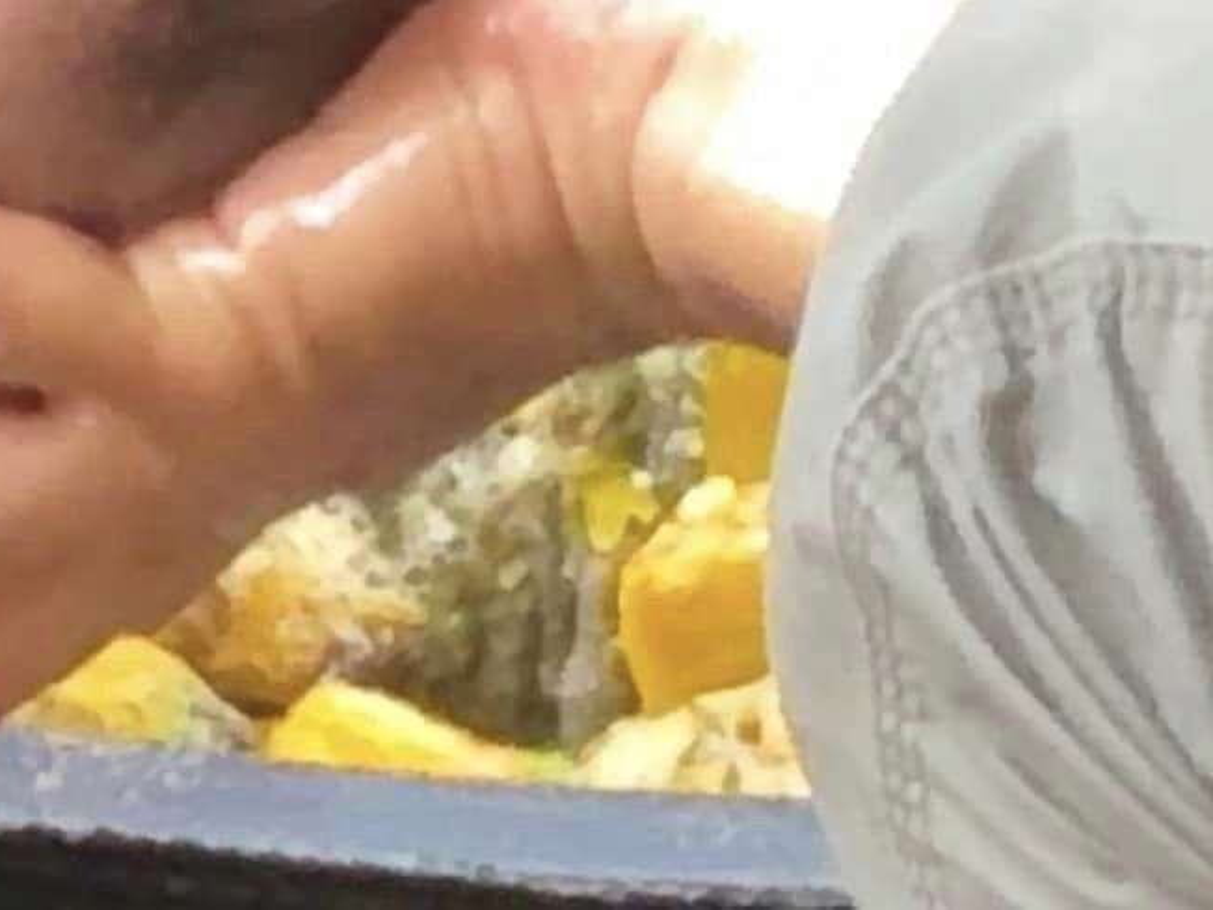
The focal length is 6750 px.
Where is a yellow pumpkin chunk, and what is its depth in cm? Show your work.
Pixel: (389, 737)
Endpoints: (270, 728), (549, 763)
Size in pixels = sqrt((549 - 270)^2 + (763 - 728)^2) = 281 px
Physical size ≈ 3.7 cm
Distance = focal length * physical size / size in pixels = 6750 * 3.7 / 281 = 88.9 cm
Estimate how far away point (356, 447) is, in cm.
56.0
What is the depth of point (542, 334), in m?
0.558
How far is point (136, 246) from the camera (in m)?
0.539
